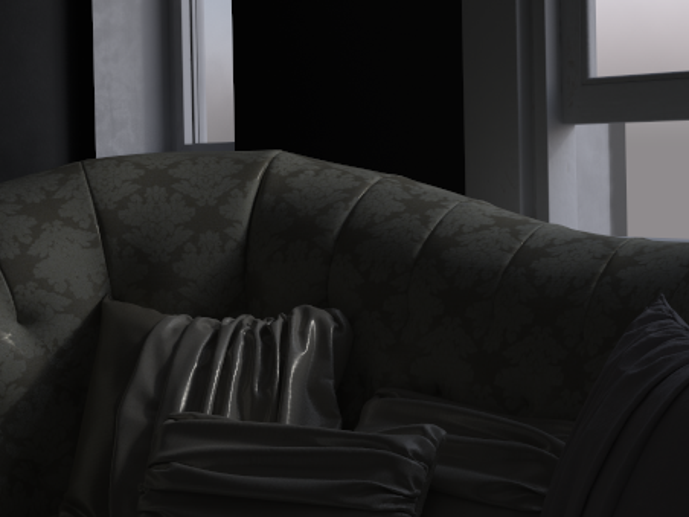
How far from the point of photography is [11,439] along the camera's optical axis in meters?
2.67

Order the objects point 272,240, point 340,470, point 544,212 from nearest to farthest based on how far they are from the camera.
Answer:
point 340,470
point 272,240
point 544,212

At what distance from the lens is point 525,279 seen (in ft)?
7.89

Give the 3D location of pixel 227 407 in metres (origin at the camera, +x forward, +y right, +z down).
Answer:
(2.48, -0.21, 0.27)

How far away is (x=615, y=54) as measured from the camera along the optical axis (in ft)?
9.73

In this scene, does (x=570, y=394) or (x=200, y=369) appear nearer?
(x=570, y=394)

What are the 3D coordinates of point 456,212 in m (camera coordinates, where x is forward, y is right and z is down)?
(2.65, 0.22, -0.09)

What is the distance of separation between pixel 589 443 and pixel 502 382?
54 cm

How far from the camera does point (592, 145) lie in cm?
334

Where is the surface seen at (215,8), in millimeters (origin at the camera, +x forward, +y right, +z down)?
(4785, -452, -882)

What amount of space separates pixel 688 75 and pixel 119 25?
8.45ft

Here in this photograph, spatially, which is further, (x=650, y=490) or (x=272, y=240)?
(x=272, y=240)

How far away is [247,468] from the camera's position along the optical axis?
221 cm

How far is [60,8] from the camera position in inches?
188

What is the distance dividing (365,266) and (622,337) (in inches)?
30.2

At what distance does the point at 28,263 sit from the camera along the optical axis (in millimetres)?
2724

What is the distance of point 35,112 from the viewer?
4749 millimetres

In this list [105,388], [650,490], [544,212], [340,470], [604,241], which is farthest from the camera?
[544,212]

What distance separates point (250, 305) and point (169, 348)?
28 cm

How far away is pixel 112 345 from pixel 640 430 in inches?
48.9

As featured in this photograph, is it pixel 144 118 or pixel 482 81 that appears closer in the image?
pixel 482 81

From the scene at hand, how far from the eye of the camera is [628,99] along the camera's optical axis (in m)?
2.91

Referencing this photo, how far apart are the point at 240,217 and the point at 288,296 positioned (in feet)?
0.67
